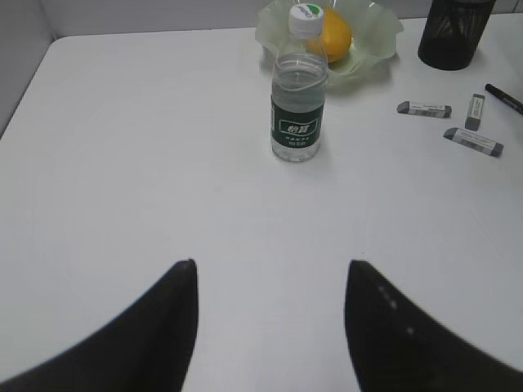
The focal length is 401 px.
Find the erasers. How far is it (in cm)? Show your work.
Position in the image: (423, 109)
Edge pixels: (398, 106), (450, 112)
Apparent size = √((450 - 398)² + (112 - 106)²) = 52 px
Physical size ≈ 6.5 cm
Depth = focal length × physical size / apparent size = 401 × 6.5 / 52 = 50.1 cm
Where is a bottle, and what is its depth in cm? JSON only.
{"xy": [298, 98], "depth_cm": 41.1}
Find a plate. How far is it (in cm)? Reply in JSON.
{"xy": [376, 40], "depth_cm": 60.4}
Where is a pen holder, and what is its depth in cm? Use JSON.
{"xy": [454, 32], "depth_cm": 56.0}
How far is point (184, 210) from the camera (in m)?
0.434
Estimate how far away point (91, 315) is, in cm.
35.7
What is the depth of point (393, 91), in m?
0.567
